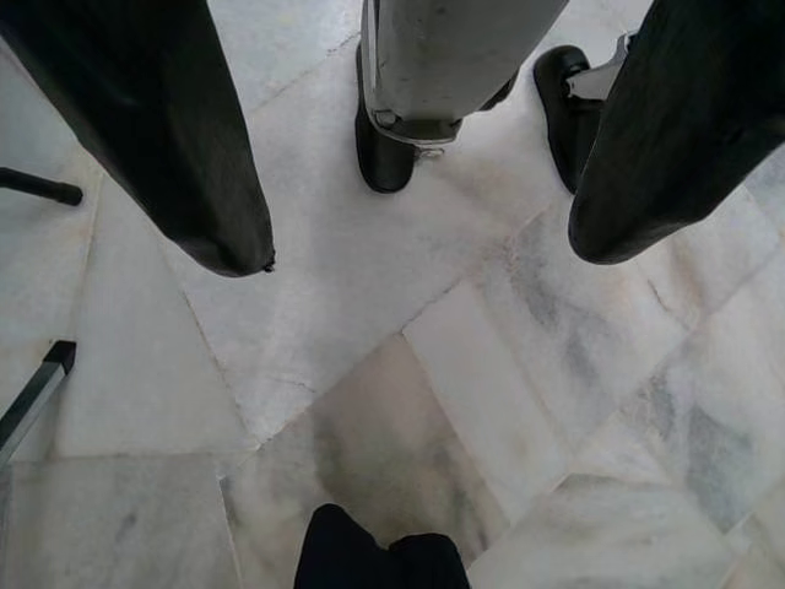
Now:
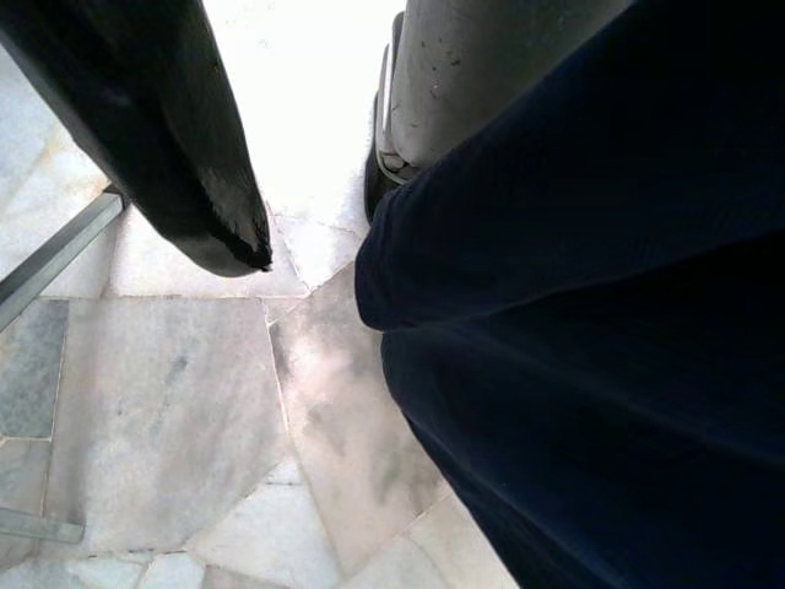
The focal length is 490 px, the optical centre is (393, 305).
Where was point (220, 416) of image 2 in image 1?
[171, 569]
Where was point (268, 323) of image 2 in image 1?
[218, 477]
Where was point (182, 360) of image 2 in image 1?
[131, 516]
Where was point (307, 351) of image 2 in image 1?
[258, 502]
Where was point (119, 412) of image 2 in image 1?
[67, 572]
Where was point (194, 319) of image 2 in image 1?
[143, 476]
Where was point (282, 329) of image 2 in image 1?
[233, 482]
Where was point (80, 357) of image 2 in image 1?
[25, 520]
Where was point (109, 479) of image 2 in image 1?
out of view
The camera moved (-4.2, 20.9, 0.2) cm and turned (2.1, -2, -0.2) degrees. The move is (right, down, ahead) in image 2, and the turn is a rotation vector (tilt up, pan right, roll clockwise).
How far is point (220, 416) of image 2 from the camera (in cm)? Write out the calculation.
Match in image 1: (171, 569)
Lens distortion: small
With the camera's turn undone = (171, 569) rotated by (-2.1, 2, 0.2) degrees = (186, 588)
Parallax in y = 588 - 416 = 172 px
Pixels from centre = 588 - 305 = 283 px
Depth = (focal length * move down - pixels from centre * move ahead) / parallax = (490 * 20.9 - 283 * 0.2) / 172 = (10241 - 56.6) / 172 = 10184.4 / 172 = 59.2 cm
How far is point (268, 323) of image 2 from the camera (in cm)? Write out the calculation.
Match in image 1: (218, 477)
Lens distortion: small
With the camera's turn undone = (218, 477) rotated by (-2.1, 2, 0.2) degrees = (234, 495)
Parallax in y = 495 - 323 = 172 px
Pixels from centre = 495 - 305 = 190 px
Depth = (focal length * move down - pixels from centre * move ahead) / parallax = (490 * 20.9 - 190 * 0.2) / 172 = (10241 - 38) / 172 = 10203 / 172 = 59.3 cm
